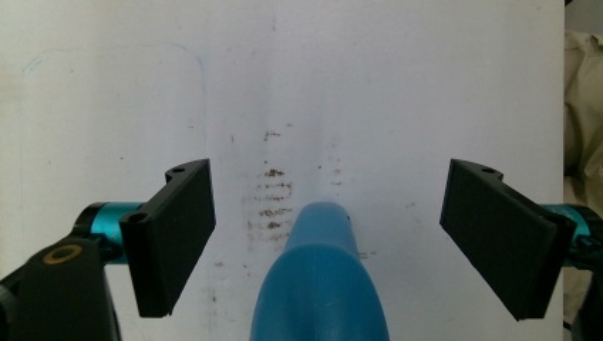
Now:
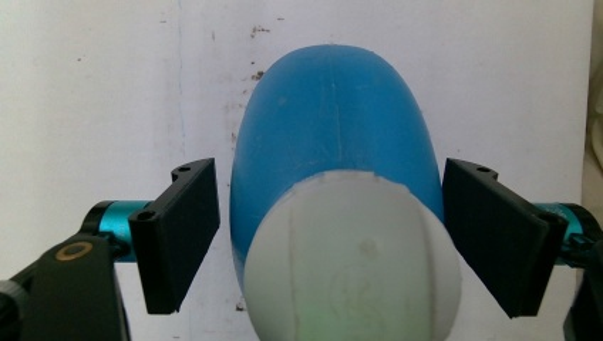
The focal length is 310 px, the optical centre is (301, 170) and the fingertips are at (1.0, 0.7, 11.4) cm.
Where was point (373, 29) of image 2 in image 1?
[369, 133]
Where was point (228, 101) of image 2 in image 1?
[244, 194]
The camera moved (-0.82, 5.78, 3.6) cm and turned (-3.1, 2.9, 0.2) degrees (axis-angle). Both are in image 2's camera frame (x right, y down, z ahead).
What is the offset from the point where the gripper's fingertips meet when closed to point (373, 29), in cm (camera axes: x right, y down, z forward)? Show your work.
In image 1: (369, 133)
Lens distortion: small
Without the rotation = (369, 133) rotated by (3.1, -2.9, -0.2) degrees = (353, 116)
Parallax in y = 116 - 29 = 87 px
Pixels from centre = 116 - 170 = -54 px
Depth = (focal length · move down - pixels from centre · move ahead) / parallax = (310 · 5.78 - (-54) · 3.6) / 87 = (1791.8 - (-194.4)) / 87 = 1986.2 / 87 = 22.8 cm
Right of the camera = (x - centre x) · depth / focal length = (373 - 301) · 22.8 / 310 = 5.3 cm
Down from the camera = (y - centre y) · depth / focal length = (29 - 170) · 22.8 / 310 = -10.4 cm
From the fingertips = (right, down, depth) - fingertips = (5.3, -10.4, 22.8) - (1.0, 0.7, 11.4) = (4.3, -11.1, 11.4) cm
Between the fingers? no
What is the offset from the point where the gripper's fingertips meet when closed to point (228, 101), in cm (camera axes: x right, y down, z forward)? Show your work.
In image 1: (244, 194)
Lens distortion: small
Without the rotation = (244, 194) rotated by (3.1, -2.9, -0.2) degrees = (228, 178)
Parallax in y = 178 - 101 = 77 px
Pixels from centre = 178 - 170 = 8 px
Depth = (focal length · move down - pixels from centre · move ahead) / parallax = (310 · 5.78 - 8 · 3.6) / 77 = (1791.8 - 28.8) / 77 = 1763 / 77 = 22.9 cm
Right of the camera = (x - centre x) · depth / focal length = (228 - 301) · 22.9 / 310 = -5.4 cm
Down from the camera = (y - centre y) · depth / focal length = (101 - 170) · 22.9 / 310 = -5.1 cm
From the fingertips = (right, down, depth) - fingertips = (-5.4, -5.1, 22.9) - (1.0, 0.7, 11.4) = (-6.4, -5.8, 11.5) cm
Between the fingers? no
